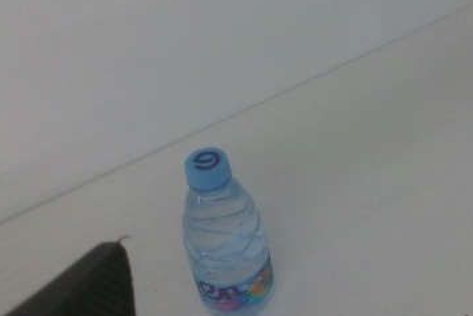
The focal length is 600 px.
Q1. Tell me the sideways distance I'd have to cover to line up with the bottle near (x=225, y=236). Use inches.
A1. Best guess: 2.1 in left.

